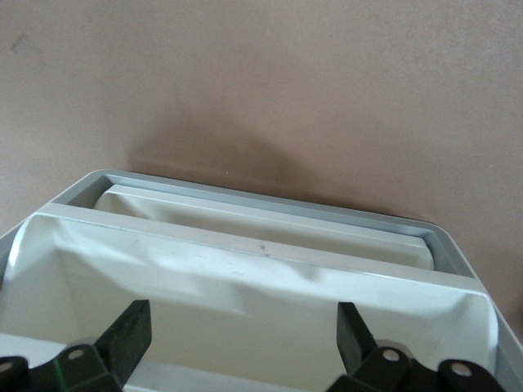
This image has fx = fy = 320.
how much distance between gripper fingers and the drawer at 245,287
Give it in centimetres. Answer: Approx. 2.2 centimetres
